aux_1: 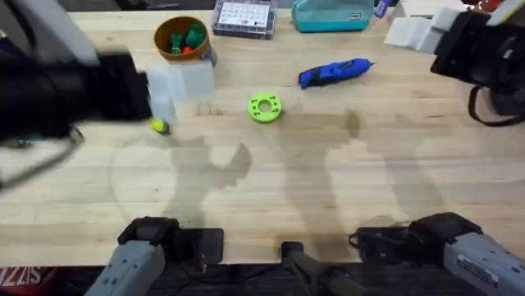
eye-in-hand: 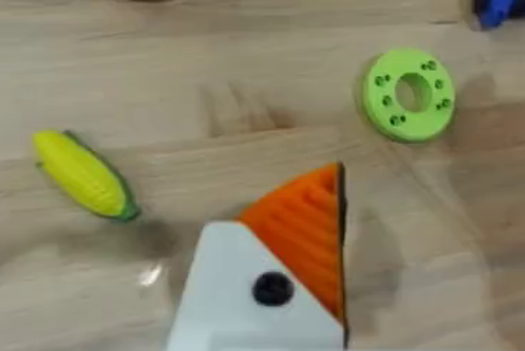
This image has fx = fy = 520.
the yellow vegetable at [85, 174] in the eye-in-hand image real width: 3.7 centimetres
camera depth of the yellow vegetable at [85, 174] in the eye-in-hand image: 38.0 centimetres
